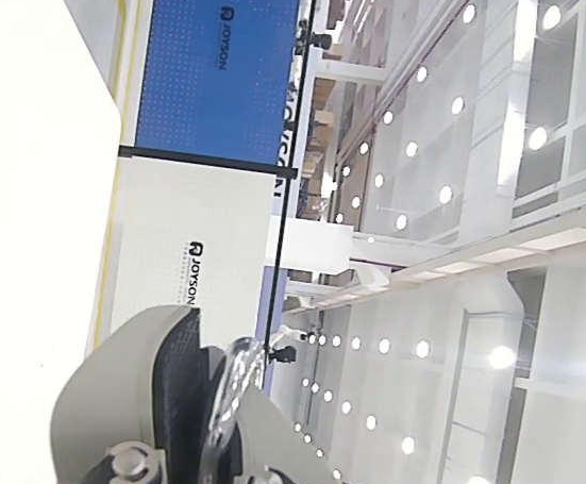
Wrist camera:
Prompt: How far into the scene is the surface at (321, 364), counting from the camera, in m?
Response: 9.55 meters

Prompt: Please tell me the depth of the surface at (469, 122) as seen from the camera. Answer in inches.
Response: 338 inches

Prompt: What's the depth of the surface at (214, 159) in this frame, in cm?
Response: 332 centimeters

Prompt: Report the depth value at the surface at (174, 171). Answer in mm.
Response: 3273 millimeters

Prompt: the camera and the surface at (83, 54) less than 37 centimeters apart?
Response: No

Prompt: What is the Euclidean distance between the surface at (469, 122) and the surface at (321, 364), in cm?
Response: 458 centimeters

